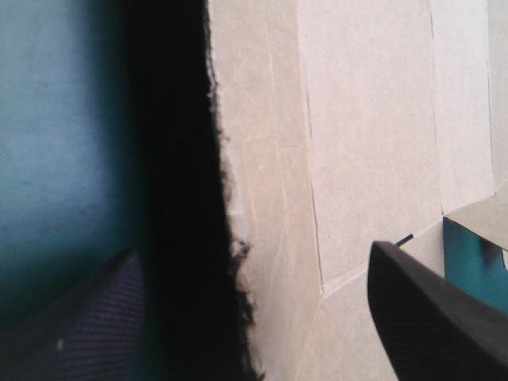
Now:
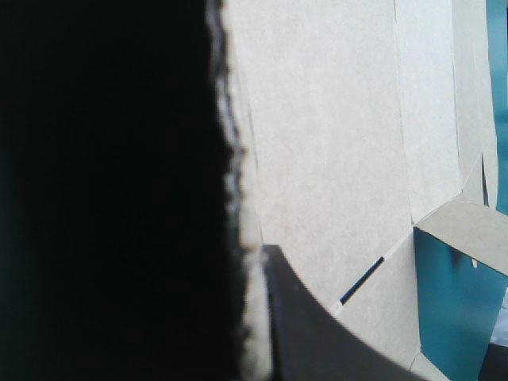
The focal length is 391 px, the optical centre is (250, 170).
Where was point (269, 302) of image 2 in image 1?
on the gripper
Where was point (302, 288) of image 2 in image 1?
on the gripper
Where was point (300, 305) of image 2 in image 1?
on the gripper
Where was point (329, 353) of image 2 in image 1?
on the gripper
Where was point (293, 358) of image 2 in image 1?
on the gripper
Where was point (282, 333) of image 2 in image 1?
on the gripper
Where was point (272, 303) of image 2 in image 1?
on the gripper
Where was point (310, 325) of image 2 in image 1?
on the gripper
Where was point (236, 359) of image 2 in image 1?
on the gripper
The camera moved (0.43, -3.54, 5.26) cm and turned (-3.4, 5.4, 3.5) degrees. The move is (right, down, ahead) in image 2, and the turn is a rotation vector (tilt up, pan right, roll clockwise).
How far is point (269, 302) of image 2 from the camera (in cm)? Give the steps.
Match in image 1: it moves with the camera, so can't triangulate
Depth by eye ≈ 8.5 cm
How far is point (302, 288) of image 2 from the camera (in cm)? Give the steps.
Match in image 1: it moves with the camera, so can't triangulate
Depth by eye ≈ 8.9 cm
